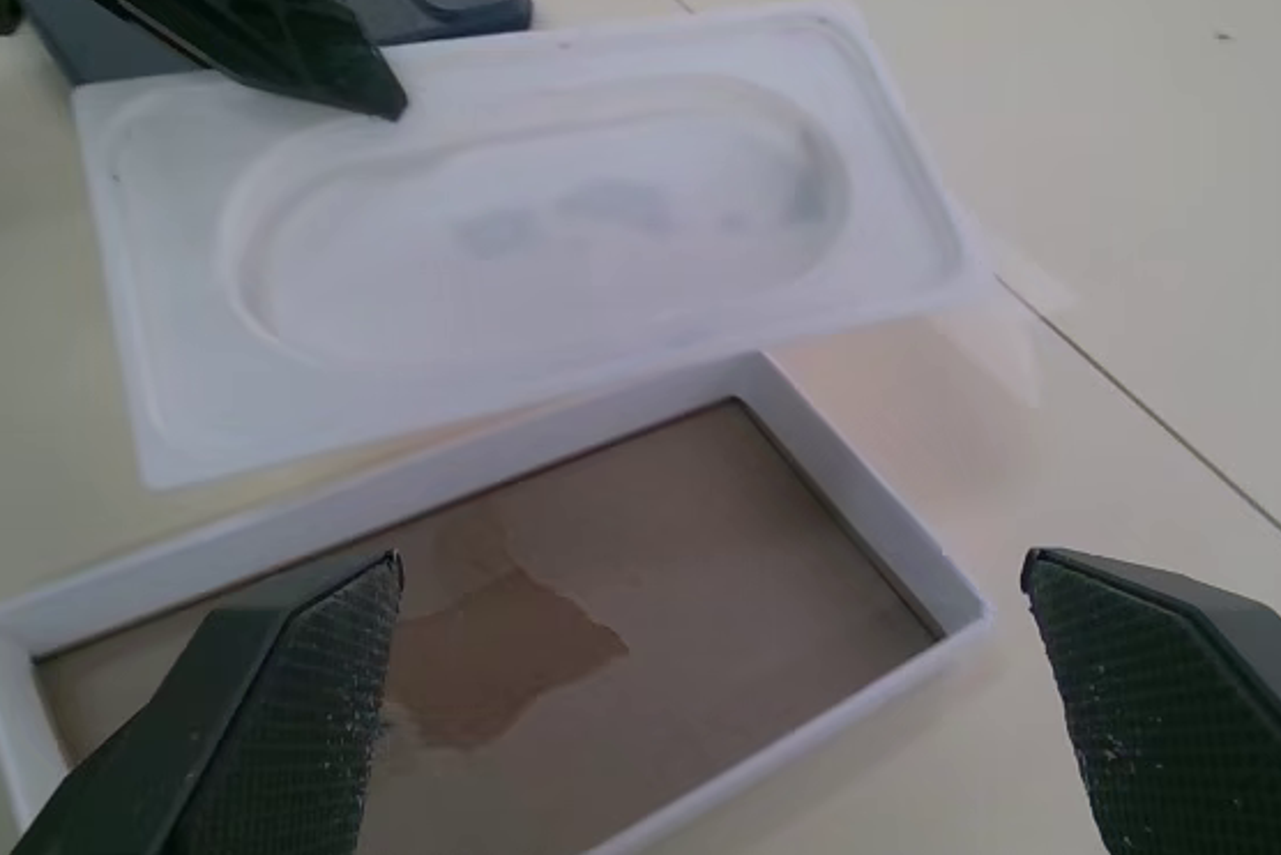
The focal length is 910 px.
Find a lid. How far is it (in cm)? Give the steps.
Location: (597, 206)
Edge pixels: (112, 289), (912, 134)
Span in the image = √((912 - 112)² + (289 - 134)²) = 815 px
Actual span ≈ 17.1 cm
Distance = focal length · actual span / span in the image = 910 · 17.1 / 815 = 19.1 cm
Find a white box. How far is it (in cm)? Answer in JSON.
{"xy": [261, 540], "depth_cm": 20.0}
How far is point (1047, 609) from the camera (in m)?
0.099
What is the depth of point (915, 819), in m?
0.179
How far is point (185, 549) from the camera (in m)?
0.192
